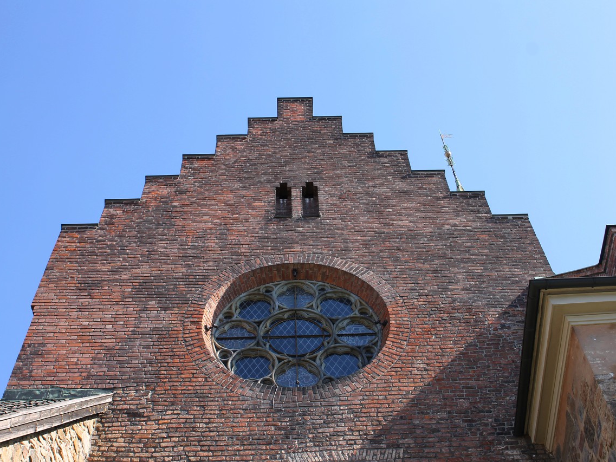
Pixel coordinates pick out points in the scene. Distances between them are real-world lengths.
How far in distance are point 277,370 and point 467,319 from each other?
281cm

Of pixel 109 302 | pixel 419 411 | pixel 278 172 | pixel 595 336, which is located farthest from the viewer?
pixel 278 172

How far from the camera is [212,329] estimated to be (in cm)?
1112

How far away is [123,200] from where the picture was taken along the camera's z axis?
42.7 feet

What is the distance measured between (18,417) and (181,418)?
2.43 meters

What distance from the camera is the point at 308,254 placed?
11954 millimetres

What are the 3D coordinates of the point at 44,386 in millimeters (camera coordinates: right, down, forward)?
(-3453, 2046, 9797)

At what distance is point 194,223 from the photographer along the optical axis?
12.5 metres

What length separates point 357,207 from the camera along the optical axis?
12961 millimetres

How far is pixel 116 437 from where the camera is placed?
908 centimetres

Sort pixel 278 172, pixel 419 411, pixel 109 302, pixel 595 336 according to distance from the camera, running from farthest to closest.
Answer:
1. pixel 278 172
2. pixel 109 302
3. pixel 419 411
4. pixel 595 336

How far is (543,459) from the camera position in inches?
344

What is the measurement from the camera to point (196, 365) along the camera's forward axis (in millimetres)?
10104

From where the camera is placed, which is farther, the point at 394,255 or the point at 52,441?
the point at 394,255

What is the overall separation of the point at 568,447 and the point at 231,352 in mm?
4754

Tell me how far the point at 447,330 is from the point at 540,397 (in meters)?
2.21

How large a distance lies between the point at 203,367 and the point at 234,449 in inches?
58.8

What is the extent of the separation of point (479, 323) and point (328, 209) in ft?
11.5

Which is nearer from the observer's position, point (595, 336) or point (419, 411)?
point (595, 336)

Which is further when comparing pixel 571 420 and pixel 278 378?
pixel 278 378

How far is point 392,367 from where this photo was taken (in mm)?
10034

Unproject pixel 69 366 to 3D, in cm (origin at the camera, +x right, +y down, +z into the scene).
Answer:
(-322, 183, 1010)

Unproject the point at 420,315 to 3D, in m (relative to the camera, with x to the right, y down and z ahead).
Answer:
(1.63, 1.22, 10.84)
